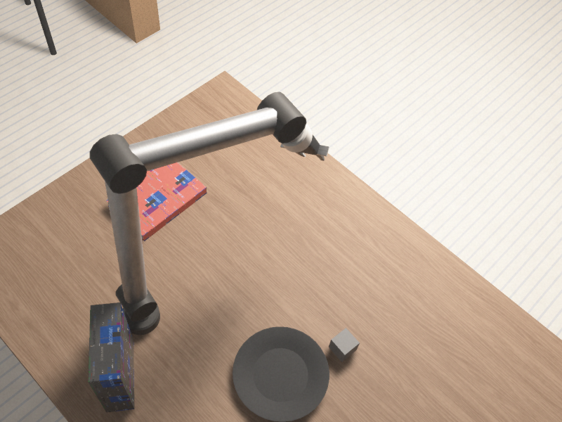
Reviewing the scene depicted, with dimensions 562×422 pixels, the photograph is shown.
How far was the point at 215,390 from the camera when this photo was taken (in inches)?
55.35

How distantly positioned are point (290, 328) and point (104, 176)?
0.66 meters

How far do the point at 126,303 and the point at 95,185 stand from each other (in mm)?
439

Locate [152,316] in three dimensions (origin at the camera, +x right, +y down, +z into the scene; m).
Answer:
(-0.296, 0.241, 1.454)

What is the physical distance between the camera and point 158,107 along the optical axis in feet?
9.12

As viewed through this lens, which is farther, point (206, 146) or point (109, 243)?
point (109, 243)

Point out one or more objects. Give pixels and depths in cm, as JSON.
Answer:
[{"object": "block", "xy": [343, 344], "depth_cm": 143.4}, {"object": "box", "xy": [111, 357], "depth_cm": 122.0}, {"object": "book", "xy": [166, 196], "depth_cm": 164.2}, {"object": "plate", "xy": [281, 374], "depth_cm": 143.1}]

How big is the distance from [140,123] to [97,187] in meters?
1.10

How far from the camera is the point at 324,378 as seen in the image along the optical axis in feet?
4.66

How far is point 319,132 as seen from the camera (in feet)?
9.06

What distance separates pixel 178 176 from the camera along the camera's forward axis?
1.68 meters

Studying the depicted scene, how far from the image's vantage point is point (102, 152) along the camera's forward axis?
99.3 cm

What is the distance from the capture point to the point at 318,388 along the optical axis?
1.41 meters

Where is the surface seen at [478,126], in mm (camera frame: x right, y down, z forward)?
(886, -376, 2838)

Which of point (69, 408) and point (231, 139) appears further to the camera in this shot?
point (69, 408)

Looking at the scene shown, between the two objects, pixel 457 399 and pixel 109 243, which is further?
pixel 109 243

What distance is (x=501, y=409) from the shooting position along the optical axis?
1424 mm

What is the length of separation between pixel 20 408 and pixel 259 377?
3.424 feet
